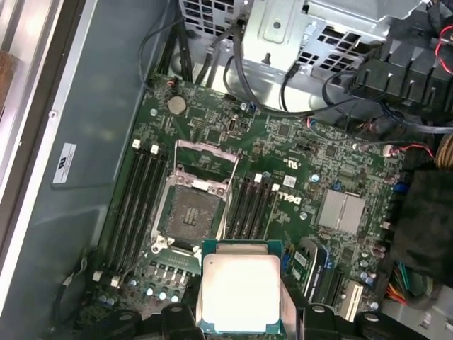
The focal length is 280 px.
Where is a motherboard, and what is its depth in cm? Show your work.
Position in the image: (217, 169)
Edges: (113, 199), (375, 275)
Apparent size = √((375 − 113)² + (275 − 199)²) = 273 px
Actual size ≈ 30.5 cm
Depth = focal length × actual size ÷ apparent size = 280 × 30.5 ÷ 273 = 31.3 cm
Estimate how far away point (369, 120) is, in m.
0.31
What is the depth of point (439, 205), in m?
0.25
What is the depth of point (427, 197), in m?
0.26
